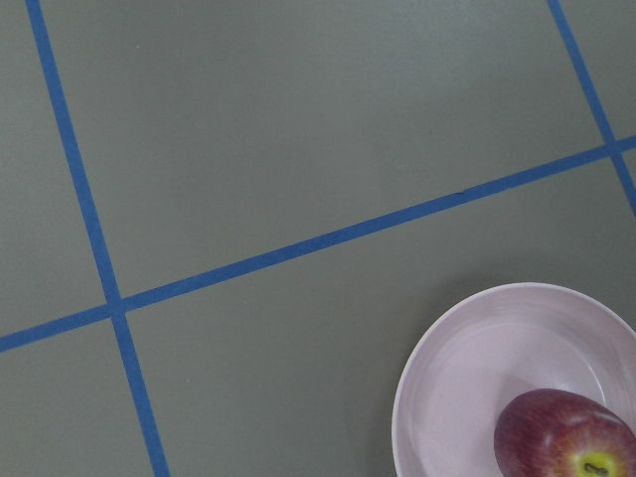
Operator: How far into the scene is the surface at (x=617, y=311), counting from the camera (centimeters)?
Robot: 36.1
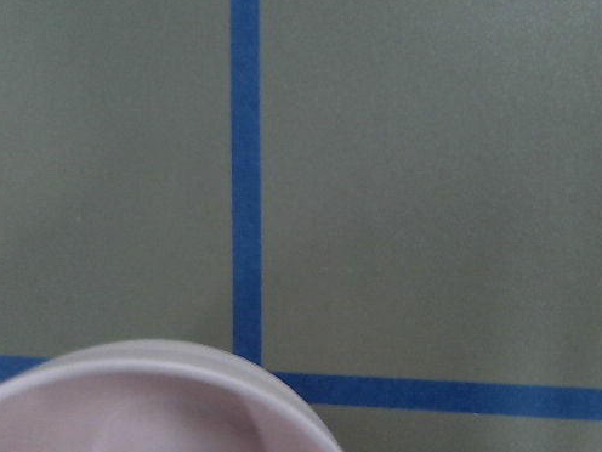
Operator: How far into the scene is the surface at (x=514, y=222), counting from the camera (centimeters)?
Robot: 17.4
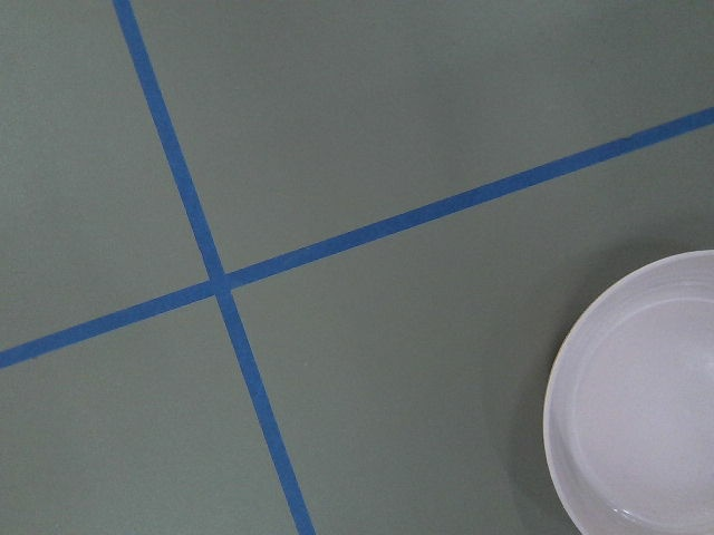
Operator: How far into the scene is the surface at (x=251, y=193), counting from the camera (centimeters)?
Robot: 32.9
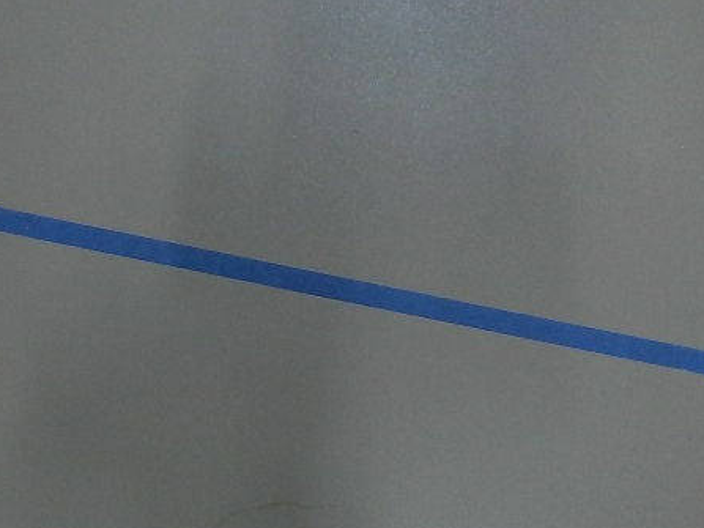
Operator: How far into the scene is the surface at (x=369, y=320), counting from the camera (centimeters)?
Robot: 31.5
